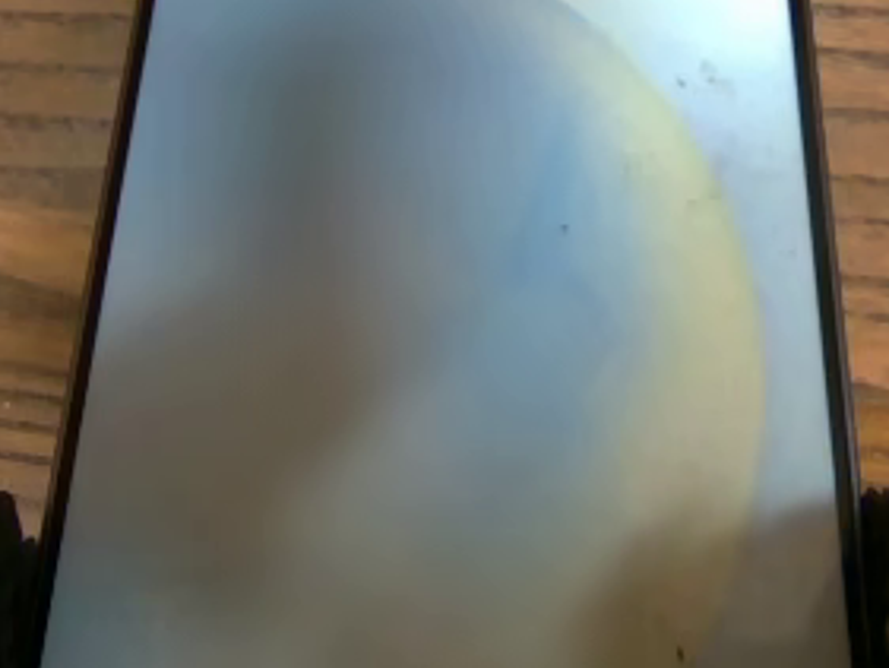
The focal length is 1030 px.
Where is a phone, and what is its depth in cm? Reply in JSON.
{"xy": [450, 517], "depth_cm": 9.5}
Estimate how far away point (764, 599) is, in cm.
9.3
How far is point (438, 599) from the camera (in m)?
0.094
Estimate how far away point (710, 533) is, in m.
0.094
